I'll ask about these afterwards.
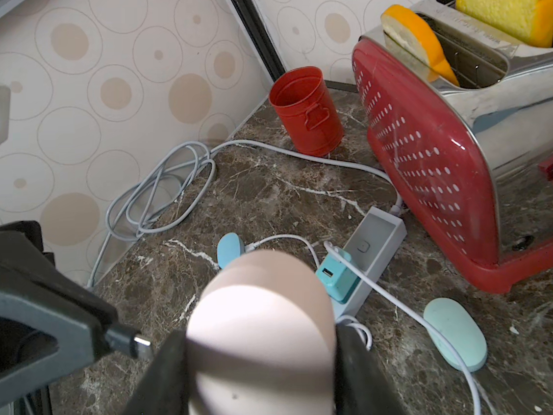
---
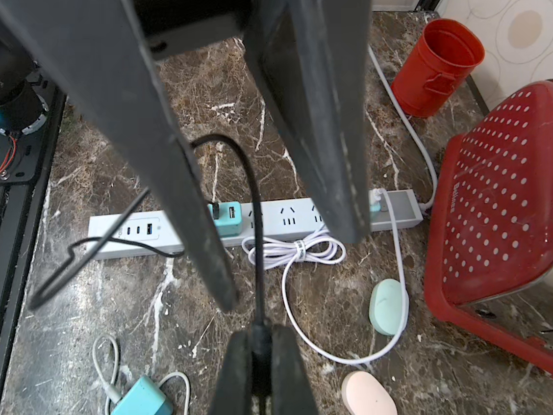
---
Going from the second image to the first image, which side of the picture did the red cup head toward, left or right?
Left

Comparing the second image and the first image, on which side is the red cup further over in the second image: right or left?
Right

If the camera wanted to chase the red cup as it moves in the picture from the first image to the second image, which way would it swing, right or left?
Right

